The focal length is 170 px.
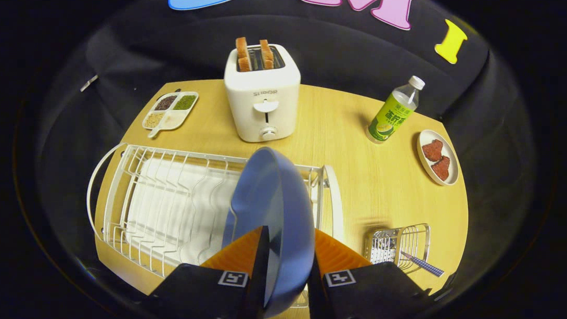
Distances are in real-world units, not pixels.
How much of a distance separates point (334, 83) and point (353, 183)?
414mm

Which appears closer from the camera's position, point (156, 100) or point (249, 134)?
point (249, 134)

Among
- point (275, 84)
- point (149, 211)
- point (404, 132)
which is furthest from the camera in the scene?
point (404, 132)

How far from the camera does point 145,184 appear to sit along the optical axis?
0.28 meters

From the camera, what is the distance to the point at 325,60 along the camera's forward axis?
0.44 metres

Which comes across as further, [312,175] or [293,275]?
[312,175]

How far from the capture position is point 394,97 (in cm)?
27.1

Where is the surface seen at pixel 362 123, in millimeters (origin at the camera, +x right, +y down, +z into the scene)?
(210, -111, 414)

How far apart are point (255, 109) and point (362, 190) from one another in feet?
0.88

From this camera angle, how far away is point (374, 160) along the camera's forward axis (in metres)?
0.36

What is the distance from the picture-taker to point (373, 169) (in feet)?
1.13

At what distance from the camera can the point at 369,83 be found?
0.51 meters

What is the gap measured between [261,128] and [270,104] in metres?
0.07

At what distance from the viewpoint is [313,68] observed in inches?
18.77

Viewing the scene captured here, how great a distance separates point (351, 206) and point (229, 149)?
28.0 cm

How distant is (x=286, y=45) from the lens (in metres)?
0.40

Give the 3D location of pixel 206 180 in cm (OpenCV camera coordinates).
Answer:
(-14.7, 4.6, 30.2)

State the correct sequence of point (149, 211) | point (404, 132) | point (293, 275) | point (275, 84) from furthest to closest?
point (404, 132)
point (149, 211)
point (275, 84)
point (293, 275)

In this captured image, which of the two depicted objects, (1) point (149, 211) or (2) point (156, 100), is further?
(2) point (156, 100)

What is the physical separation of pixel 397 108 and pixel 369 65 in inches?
11.55

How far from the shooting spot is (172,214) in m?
0.26

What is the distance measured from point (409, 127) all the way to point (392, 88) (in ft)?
0.70

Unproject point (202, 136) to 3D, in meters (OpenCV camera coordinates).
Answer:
(-0.187, -0.061, 0.361)
